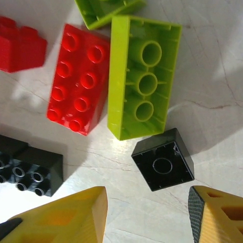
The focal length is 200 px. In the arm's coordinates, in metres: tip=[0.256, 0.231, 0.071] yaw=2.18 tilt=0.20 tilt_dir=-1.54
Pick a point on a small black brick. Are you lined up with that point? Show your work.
Small black brick: at (162, 158)
Going straight down, the gripper lands at: (157, 156)
Error right in the image ≈ 0.003 m
Error up in the image ≈ -0.001 m
Image right, in the arm's axes = (cos(yaw), sin(yaw)) = (cos(2.18), sin(2.18)) = (-0.572, 0.820)
Image up, in the arm's axes = (-sin(yaw), cos(yaw)) = (-0.820, -0.572)
Move = error right × image right + error up × image up = 0.003 × (-0.572, 0.820) + (-0.001) × (-0.820, -0.572) = (-0.001, 0.003) m
Target = tip + move = (0.256, 0.231) + (-0.001, 0.003) = (0.255, 0.234) m
Distance to move = √((-0.001)² + 0.003²) = 0.003 m
Lined up (within 0.02 m)? 0.003 < 0.02, so yes
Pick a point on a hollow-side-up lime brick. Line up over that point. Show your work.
Hollow-side-up lime brick: at (143, 76)
Going straight down, the gripper lands at: (157, 156)
Error right in the image ≈ -0.008 m
Error up in the image ≈ 0.051 m
Image right, in the arm's axes = (cos(yaw), sin(yaw)) = (cos(2.18), sin(2.18)) = (-0.572, 0.820)
Image up, in the arm's axes = (-sin(yaw), cos(yaw)) = (-0.820, -0.572)
Move = error right × image right + error up × image up = -0.008 × (-0.572, 0.820) + 0.051 × (-0.820, -0.572) = (-0.037, -0.036) m
Target = tip + move = (0.256, 0.231) + (-0.037, -0.036) = (0.219, 0.195) m
Distance to move = √((-0.037)² + (-0.036)²) = 0.052 m
Already lined up (within 0.02 m)? 0.052 ≥ 0.02, so no
